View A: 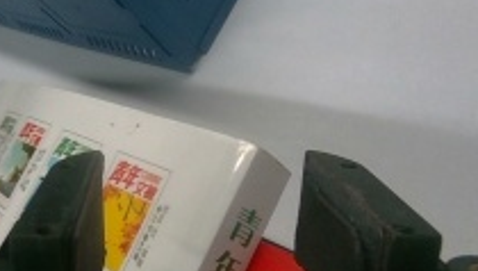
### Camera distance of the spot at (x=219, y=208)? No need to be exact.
5 in.

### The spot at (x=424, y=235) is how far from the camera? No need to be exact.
3 in.

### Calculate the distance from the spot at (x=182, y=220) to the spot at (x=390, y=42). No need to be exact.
5 in.

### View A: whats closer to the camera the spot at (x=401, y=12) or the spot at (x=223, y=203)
The spot at (x=223, y=203).

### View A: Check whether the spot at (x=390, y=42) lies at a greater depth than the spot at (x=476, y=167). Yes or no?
Yes.

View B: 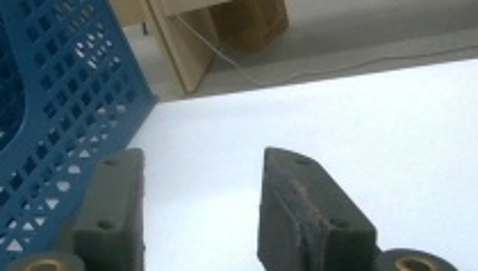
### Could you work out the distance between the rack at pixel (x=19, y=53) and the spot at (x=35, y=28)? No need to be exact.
1 in.

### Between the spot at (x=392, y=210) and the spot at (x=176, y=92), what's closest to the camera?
The spot at (x=392, y=210).

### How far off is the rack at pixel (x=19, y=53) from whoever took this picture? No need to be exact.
14 in.

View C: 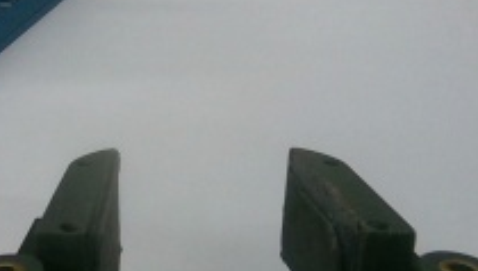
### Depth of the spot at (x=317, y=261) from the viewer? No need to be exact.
3 in.

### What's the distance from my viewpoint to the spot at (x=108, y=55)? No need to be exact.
14 in.

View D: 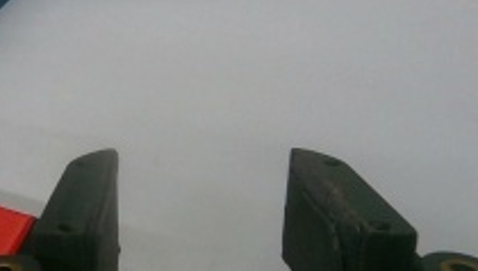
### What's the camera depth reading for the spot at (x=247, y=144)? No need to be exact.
8 in.

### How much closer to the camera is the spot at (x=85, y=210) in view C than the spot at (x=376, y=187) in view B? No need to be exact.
10 in.

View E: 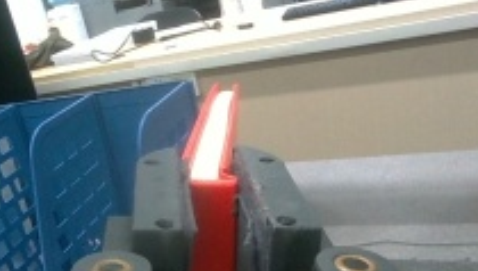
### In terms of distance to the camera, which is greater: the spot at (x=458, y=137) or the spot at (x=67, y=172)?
The spot at (x=458, y=137).

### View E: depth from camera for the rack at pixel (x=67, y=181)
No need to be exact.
13 in.

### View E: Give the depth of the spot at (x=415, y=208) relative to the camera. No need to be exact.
74 in.

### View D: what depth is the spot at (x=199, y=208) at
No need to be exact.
8 in.

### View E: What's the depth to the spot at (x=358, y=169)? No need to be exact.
88 in.

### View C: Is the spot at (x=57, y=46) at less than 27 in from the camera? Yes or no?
Yes.

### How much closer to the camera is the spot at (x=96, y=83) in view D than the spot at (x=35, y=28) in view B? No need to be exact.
5 in.

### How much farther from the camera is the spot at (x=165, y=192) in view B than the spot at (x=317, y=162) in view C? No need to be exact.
12 in.

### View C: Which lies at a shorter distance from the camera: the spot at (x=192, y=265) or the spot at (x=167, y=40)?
The spot at (x=192, y=265).

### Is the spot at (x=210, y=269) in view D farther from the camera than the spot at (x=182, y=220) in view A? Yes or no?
Yes.

